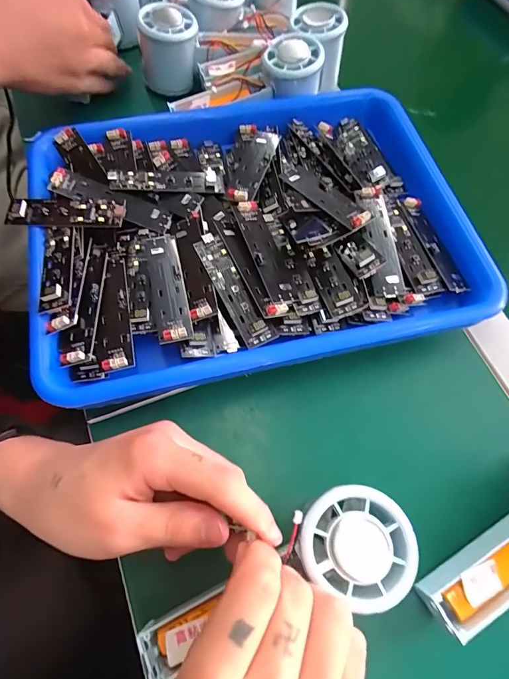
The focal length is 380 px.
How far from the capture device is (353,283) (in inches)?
11.14

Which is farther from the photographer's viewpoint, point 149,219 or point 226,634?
point 149,219

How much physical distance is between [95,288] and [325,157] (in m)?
0.235

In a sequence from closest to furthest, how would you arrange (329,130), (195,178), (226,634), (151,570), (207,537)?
(226,634), (207,537), (151,570), (195,178), (329,130)

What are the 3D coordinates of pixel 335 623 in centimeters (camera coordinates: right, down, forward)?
(3.4, 11.9, 16.1)

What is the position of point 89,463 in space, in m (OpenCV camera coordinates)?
(-0.086, 0.065, 0.199)

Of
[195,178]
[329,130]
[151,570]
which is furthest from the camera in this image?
[329,130]

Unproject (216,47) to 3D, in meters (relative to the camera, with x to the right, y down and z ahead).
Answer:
(-0.041, -0.309, 0.410)

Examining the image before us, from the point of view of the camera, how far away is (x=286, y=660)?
146 millimetres

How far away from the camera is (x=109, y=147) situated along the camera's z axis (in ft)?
1.066

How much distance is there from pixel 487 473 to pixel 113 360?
271 mm

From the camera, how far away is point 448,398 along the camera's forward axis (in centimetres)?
29.0

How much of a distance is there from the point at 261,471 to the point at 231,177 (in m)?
0.241

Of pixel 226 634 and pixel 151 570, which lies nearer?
pixel 226 634

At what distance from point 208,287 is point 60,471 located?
0.490 ft

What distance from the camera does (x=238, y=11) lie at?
417mm

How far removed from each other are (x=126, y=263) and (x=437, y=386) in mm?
253

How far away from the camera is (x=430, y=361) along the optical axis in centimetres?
29.1

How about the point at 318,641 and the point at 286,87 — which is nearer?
the point at 318,641

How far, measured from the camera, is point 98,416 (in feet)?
0.899

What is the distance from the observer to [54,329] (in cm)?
25.1

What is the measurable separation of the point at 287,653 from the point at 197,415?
0.150 meters

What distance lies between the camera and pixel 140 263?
0.958 ft
